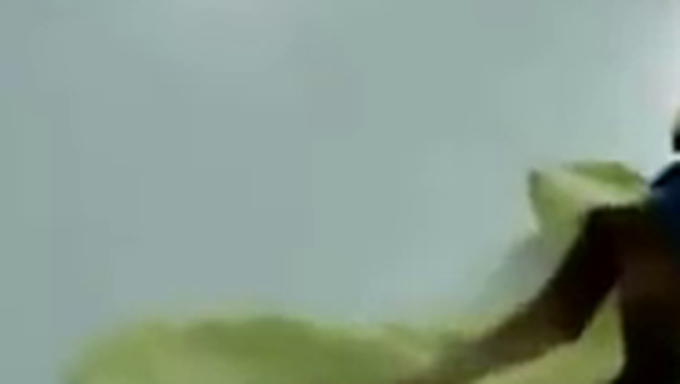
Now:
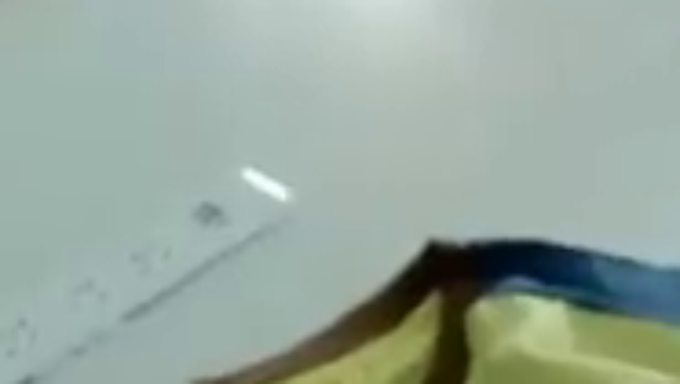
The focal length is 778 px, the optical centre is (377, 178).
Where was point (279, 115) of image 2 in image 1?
out of view
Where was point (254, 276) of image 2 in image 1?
out of view
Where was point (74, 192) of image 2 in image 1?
out of view
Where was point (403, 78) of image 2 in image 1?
out of view
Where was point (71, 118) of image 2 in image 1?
out of view
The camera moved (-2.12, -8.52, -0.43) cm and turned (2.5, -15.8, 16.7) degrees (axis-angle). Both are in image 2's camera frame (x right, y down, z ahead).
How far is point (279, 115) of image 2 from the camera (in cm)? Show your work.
Match in image 1: out of view, so can't triangulate
Depth by eye ~ 50.2 cm
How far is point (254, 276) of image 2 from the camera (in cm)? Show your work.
Match in image 1: out of view, so can't triangulate
Depth by eye ~ 37.9 cm
